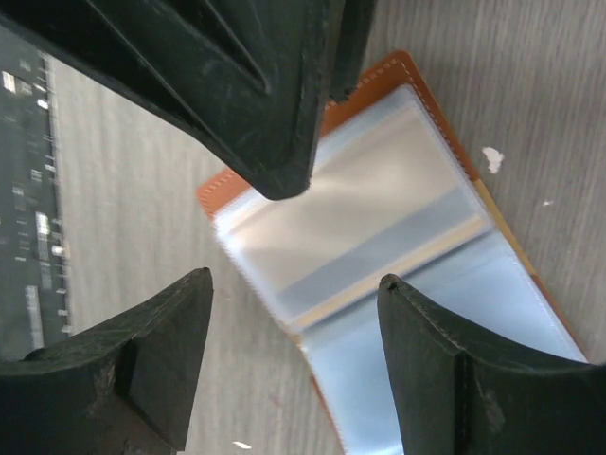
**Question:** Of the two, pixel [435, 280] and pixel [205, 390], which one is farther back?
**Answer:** pixel [205, 390]

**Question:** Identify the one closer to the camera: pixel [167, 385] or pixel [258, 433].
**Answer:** pixel [167, 385]

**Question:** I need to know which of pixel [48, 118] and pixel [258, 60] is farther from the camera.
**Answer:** pixel [48, 118]

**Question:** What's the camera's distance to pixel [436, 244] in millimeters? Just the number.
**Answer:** 156

